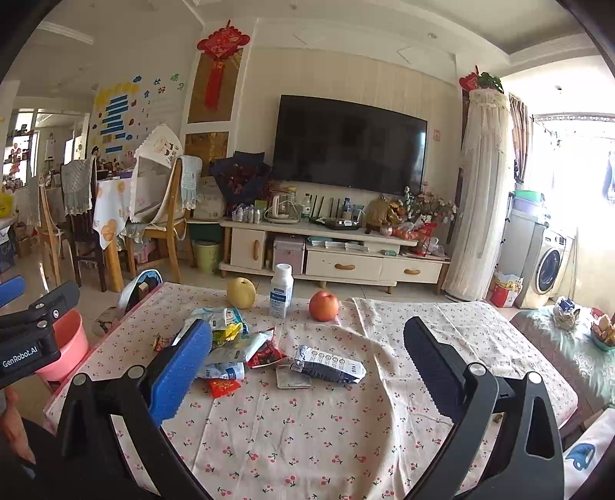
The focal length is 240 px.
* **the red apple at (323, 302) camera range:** 589 millimetres
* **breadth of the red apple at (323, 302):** 77 millimetres
